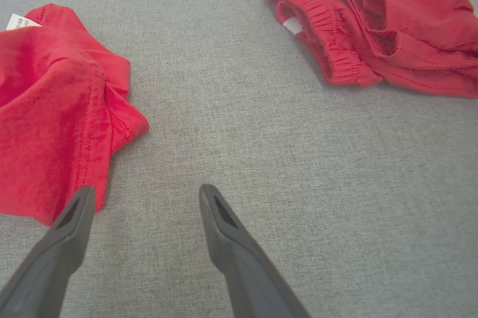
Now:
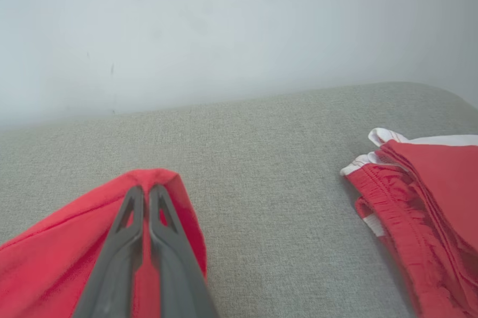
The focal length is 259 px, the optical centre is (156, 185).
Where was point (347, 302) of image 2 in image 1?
[265, 83]
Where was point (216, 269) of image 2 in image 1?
[139, 72]
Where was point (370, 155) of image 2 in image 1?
out of view
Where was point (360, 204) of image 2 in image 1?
[280, 8]
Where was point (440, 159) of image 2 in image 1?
out of view
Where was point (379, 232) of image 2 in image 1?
[297, 30]
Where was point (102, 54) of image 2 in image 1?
out of view
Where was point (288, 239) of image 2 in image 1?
[211, 45]
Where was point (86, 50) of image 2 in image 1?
out of view
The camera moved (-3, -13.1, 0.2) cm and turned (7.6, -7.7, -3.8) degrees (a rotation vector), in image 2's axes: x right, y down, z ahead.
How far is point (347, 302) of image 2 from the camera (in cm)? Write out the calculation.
Match in image 1: (265, 83)
Lens distortion: too large to triangulate
Depth ≈ 18.4 cm
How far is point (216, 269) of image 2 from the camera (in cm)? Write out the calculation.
Match in image 1: (139, 72)
Lens distortion: small
Without the rotation = (139, 72) rotated by (-7.6, 7.7, 3.8) degrees = (180, 111)
Shift in y = 111 - 269 = -158 px
Pixels from centre = 111 - 185 = -74 px
Depth = (focal length * move down - pixels from centre * move ahead) / shift = (259 * (-13.1) - (-74) * 0.2) / (-158) = (-3392.9 - (-14.8)) / (-158) = -3378.1 / (-158) = 21.4 cm
